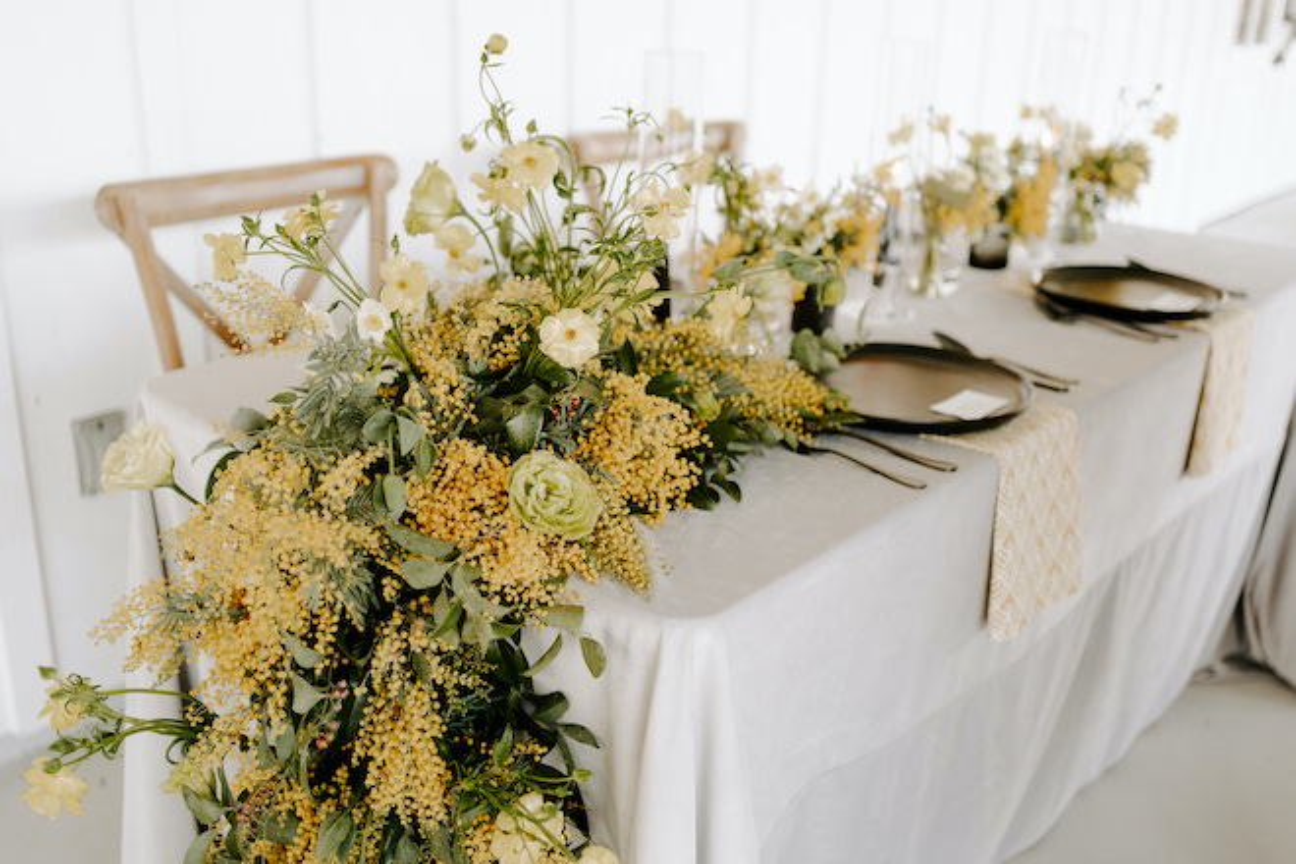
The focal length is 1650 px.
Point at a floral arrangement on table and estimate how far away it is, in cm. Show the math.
Location: (790, 234)
Edges: (721, 222), (876, 250)
Size in pixels = √((876 − 721)² + (250 − 222)²) = 158 px
Physical size ≈ 22.1 cm
Distance = focal length × physical size ÷ size in pixels = 1650 × 22.1 ÷ 158 = 230.8 cm
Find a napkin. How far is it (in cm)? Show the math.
Location: (1031, 513)
Edges: (1024, 629), (1037, 401)
Size in pixels = √((1037 − 1024)² + (629 − 401)²) = 228 px
Physical size ≈ 28.1 cm
Distance = focal length × physical size ÷ size in pixels = 1650 × 28.1 ÷ 228 = 203.4 cm
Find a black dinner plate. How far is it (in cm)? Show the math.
Location: (923, 385)
Edges: (829, 379), (1033, 395)
Size in pixels = √((1033 − 829)² + (395 − 379)²) = 205 px
Physical size ≈ 26.6 cm
Distance = focal length × physical size ÷ size in pixels = 1650 × 26.6 ÷ 205 = 214.1 cm
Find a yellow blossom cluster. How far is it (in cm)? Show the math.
Location: (405, 727)
Edges: (399, 613), (407, 821)
Size in pixels = √((407 − 399)² + (821 − 613)²) = 208 px
Physical size ≈ 20.3 cm
Distance = focal length × physical size ÷ size in pixels = 1650 × 20.3 ÷ 208 = 161.0 cm
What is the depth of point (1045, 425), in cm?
203.9
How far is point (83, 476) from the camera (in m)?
2.68
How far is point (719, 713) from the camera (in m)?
1.66
